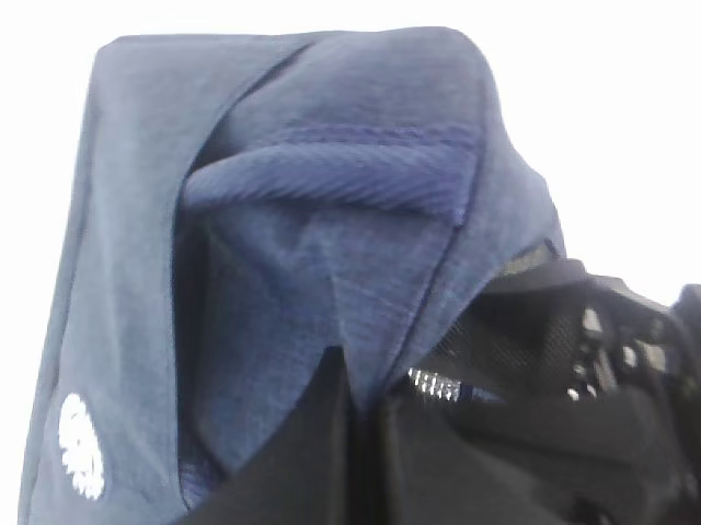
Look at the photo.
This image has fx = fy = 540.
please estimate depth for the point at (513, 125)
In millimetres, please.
446 millimetres

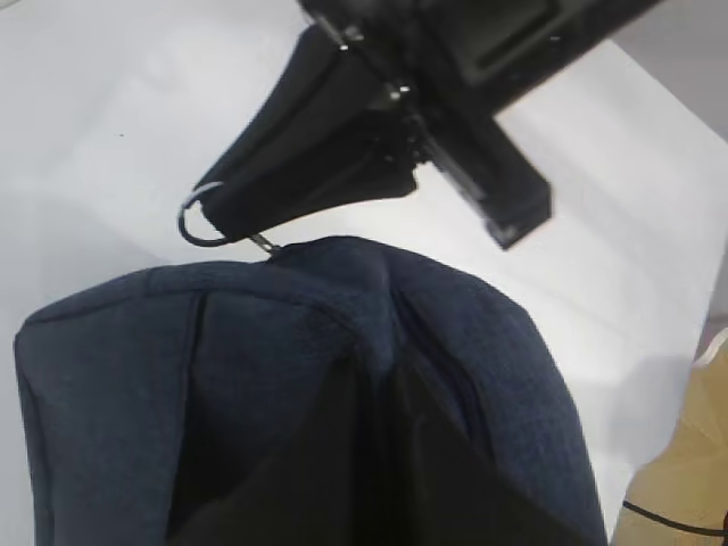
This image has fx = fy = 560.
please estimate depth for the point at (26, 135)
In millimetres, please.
366 millimetres

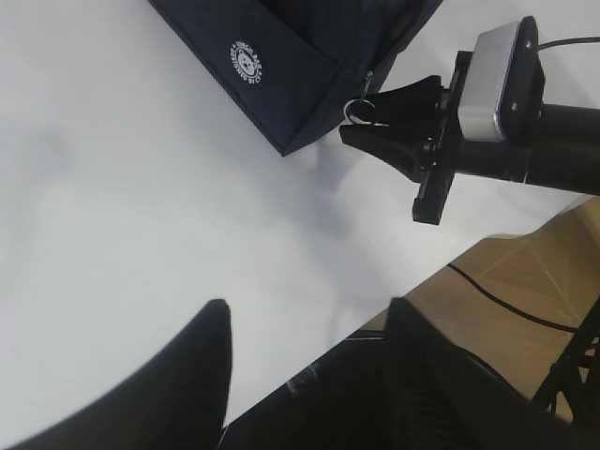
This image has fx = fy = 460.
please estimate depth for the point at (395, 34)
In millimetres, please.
311 millimetres

